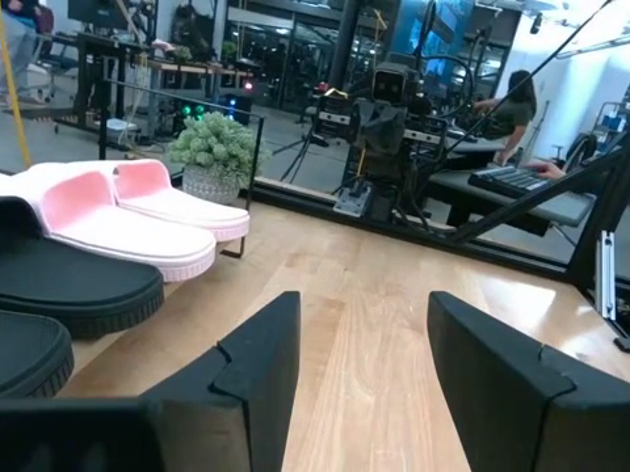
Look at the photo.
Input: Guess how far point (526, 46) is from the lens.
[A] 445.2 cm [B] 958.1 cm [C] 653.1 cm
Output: A
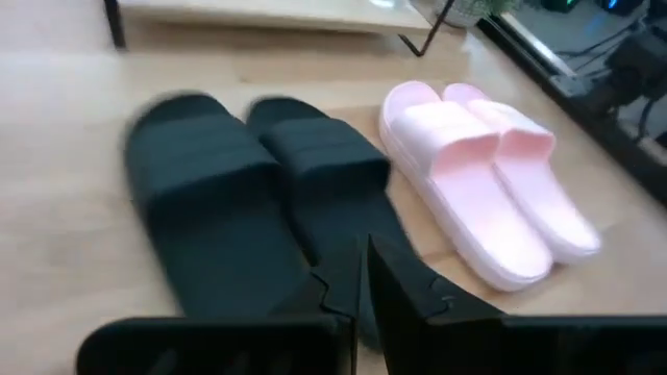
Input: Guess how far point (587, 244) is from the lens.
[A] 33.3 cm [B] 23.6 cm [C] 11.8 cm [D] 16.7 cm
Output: A
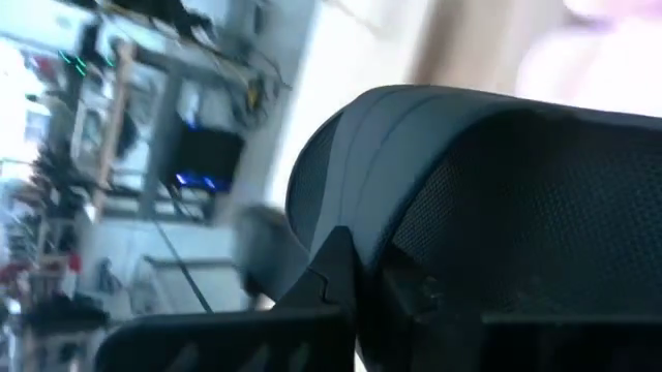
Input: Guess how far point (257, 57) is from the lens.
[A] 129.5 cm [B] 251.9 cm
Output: B
